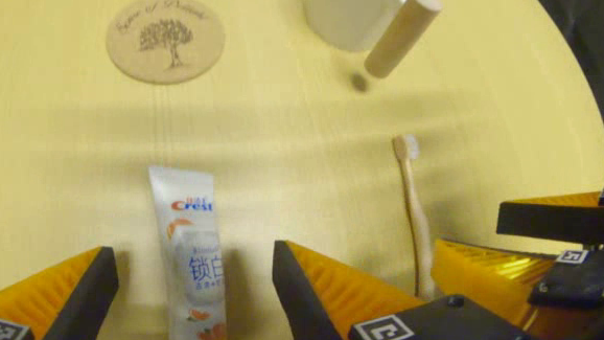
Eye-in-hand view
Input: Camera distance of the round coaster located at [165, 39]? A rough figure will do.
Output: 24 centimeters
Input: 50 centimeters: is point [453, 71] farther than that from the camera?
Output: No
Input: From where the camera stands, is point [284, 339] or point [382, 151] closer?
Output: Point [284, 339]
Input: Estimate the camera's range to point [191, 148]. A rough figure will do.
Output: 23 centimeters
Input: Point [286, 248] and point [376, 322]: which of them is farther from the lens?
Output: Point [286, 248]
